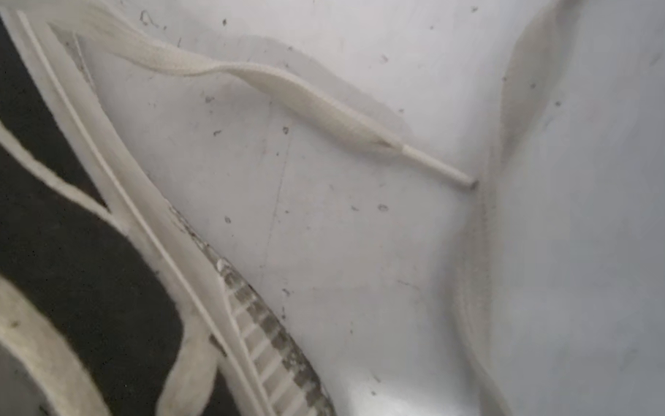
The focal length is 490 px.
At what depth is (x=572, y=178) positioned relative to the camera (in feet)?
0.412

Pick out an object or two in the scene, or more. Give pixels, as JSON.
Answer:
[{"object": "loose lace", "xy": [476, 278]}]

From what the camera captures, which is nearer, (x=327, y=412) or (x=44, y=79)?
(x=44, y=79)

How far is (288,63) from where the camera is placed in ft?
0.436

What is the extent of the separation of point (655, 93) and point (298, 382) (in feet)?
0.319

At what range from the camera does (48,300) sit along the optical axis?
0.078m

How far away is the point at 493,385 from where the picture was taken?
0.130m

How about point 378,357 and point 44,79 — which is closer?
point 44,79

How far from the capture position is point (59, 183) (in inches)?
3.66

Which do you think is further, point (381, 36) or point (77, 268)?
point (381, 36)

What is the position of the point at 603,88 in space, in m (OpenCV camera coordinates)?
(0.055, -0.024, 0.124)

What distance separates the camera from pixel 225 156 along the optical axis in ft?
0.451

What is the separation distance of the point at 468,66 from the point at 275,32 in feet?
0.158

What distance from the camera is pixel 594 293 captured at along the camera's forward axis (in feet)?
0.416

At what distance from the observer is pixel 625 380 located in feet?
0.417

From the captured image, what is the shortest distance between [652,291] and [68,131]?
0.426 feet

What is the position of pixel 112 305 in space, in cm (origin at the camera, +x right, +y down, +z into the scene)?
(-4.1, 1.7, 8.6)
